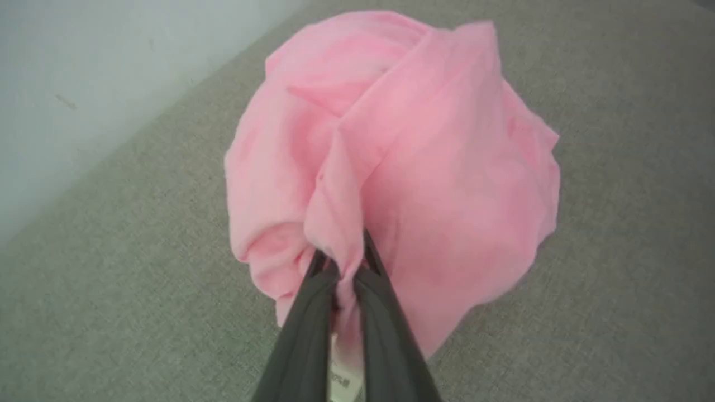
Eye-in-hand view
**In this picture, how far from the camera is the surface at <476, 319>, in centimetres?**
14.2 centimetres.

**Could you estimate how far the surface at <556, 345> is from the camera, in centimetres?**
13.5 centimetres.

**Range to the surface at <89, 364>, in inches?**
5.9 inches.

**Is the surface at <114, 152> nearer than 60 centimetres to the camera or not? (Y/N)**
Y.

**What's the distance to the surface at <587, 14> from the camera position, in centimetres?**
25.0 centimetres.

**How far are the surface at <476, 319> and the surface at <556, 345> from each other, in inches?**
1.6 inches.

